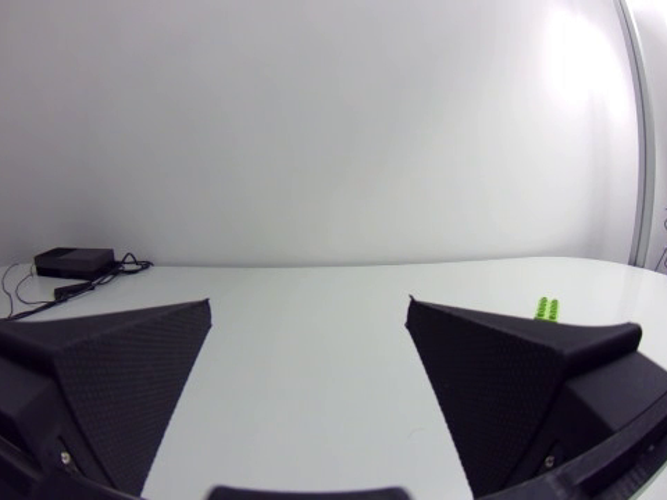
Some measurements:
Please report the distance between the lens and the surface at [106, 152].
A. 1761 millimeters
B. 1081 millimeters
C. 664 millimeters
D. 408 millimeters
C
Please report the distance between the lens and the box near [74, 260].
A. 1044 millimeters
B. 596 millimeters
B
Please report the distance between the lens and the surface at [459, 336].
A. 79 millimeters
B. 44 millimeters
A
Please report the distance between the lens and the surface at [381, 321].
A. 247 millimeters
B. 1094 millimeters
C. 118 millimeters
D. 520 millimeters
D
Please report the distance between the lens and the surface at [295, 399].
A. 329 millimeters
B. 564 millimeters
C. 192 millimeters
A
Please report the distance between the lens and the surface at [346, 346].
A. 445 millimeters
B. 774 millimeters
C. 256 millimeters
A
